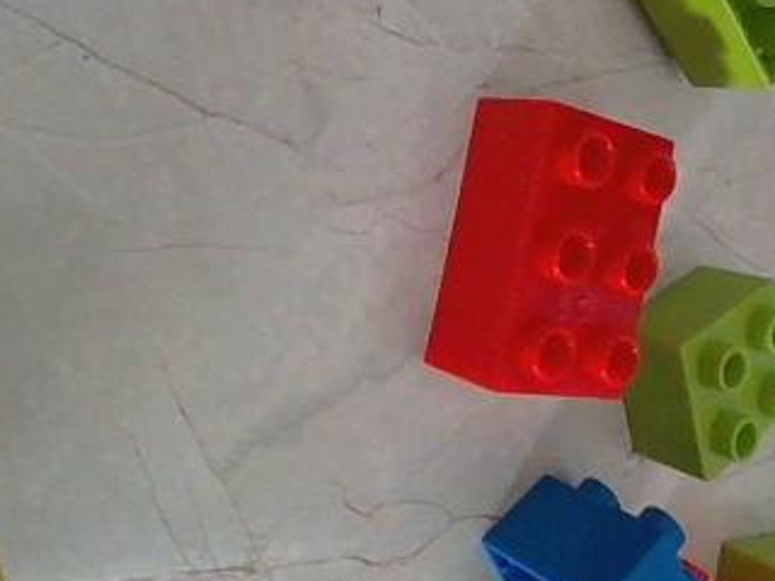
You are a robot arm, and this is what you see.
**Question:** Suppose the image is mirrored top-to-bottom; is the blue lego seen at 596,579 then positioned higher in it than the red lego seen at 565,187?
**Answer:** yes

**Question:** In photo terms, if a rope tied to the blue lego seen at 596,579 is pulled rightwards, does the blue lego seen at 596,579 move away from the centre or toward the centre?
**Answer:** away from the centre

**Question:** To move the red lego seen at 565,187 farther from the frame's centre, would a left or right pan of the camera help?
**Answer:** left

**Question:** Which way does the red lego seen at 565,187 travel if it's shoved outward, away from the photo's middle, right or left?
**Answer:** right

